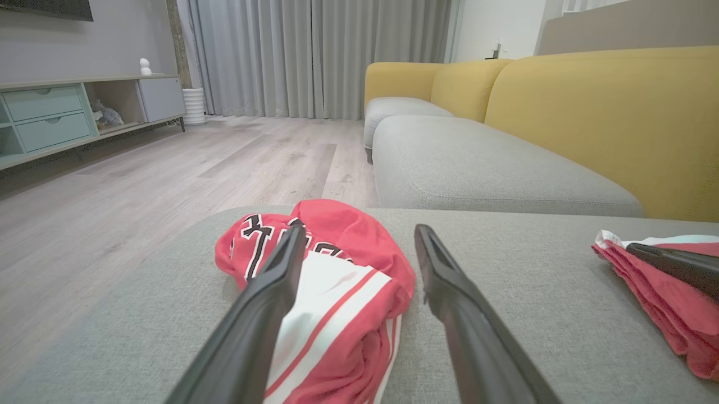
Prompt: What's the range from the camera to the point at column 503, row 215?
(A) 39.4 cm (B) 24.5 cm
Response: A

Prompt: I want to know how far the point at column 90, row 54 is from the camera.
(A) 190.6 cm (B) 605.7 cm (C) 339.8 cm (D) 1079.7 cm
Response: A

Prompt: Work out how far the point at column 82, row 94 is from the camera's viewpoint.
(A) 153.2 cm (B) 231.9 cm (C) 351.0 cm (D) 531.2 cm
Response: A

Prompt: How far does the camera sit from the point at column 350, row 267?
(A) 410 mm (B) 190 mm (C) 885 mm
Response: B

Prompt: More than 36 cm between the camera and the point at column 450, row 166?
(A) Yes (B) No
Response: A

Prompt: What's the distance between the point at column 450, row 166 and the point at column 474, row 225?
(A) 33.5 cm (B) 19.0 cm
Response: A

